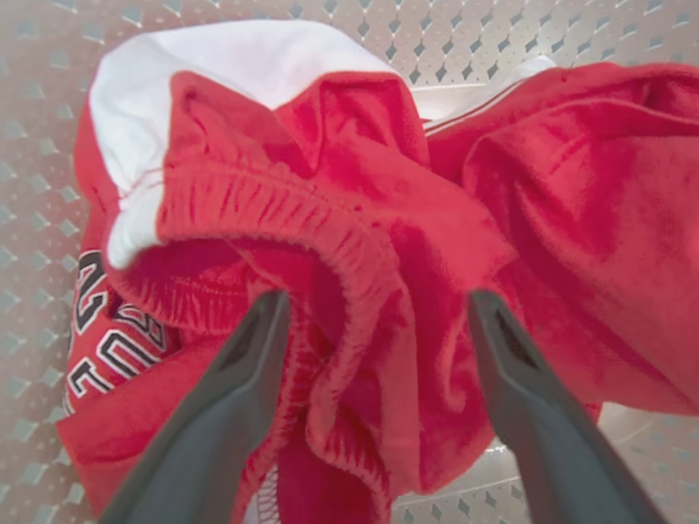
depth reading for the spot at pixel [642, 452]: 19.1 cm
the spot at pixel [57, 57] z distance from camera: 14.2 cm
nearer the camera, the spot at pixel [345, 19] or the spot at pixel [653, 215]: the spot at pixel [653, 215]
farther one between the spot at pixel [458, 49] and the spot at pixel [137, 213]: the spot at pixel [458, 49]
